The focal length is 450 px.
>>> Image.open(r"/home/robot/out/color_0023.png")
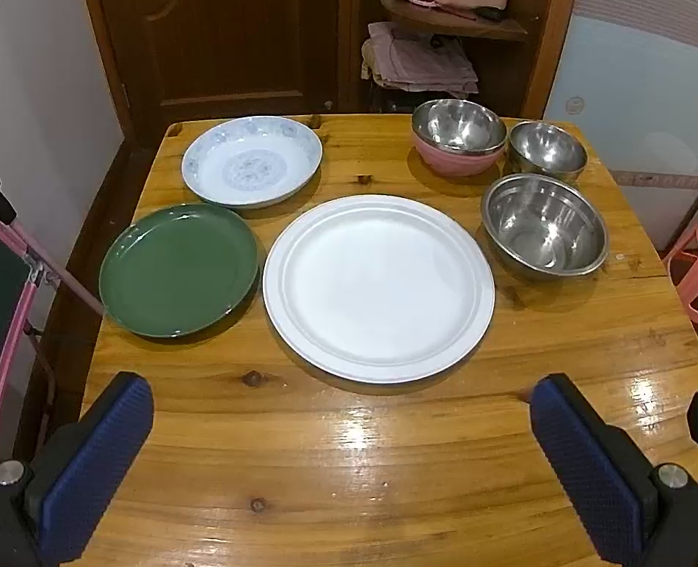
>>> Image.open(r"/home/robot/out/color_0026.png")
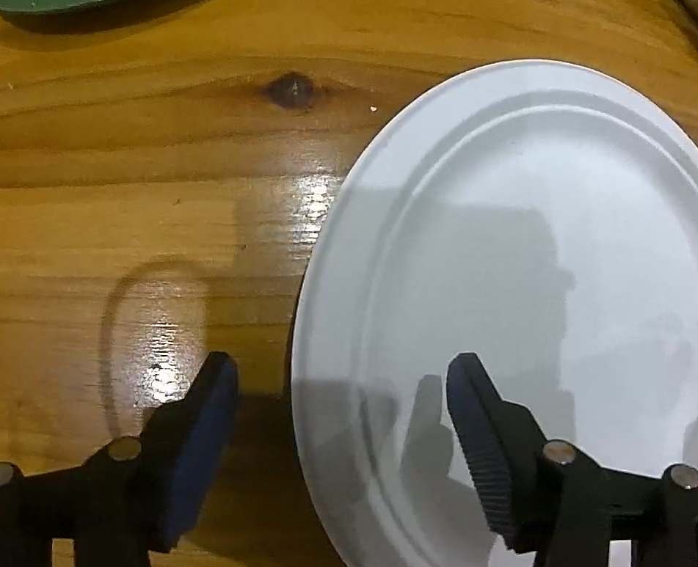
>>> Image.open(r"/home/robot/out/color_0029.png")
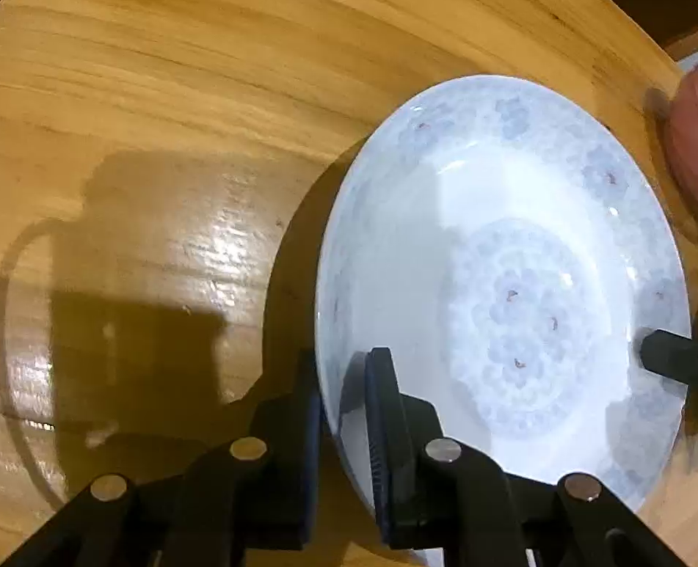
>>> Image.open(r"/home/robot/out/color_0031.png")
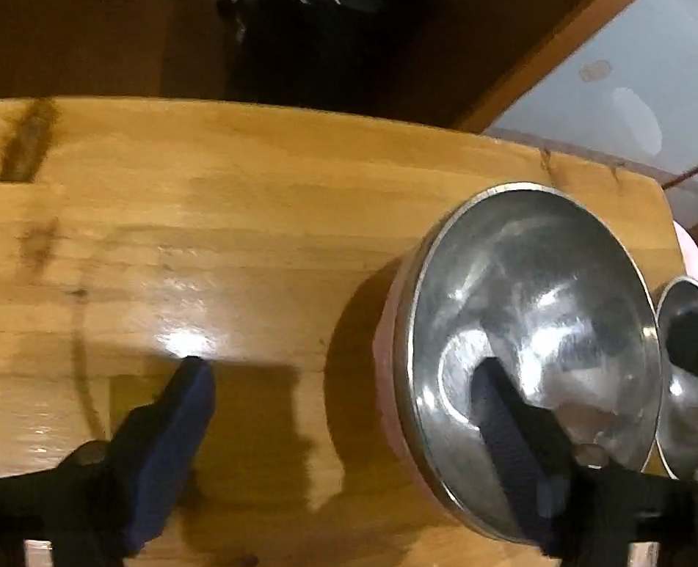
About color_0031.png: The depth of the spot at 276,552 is 14.2 cm.
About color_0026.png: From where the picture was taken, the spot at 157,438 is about 7.9 cm away.
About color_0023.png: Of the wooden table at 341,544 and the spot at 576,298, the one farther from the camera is the spot at 576,298.
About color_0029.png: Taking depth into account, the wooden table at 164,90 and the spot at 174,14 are 3.2 cm apart.
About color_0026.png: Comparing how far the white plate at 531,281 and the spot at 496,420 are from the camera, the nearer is the spot at 496,420.
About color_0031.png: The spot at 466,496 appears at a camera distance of 11.3 cm.
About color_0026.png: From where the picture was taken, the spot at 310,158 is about 15.1 cm away.
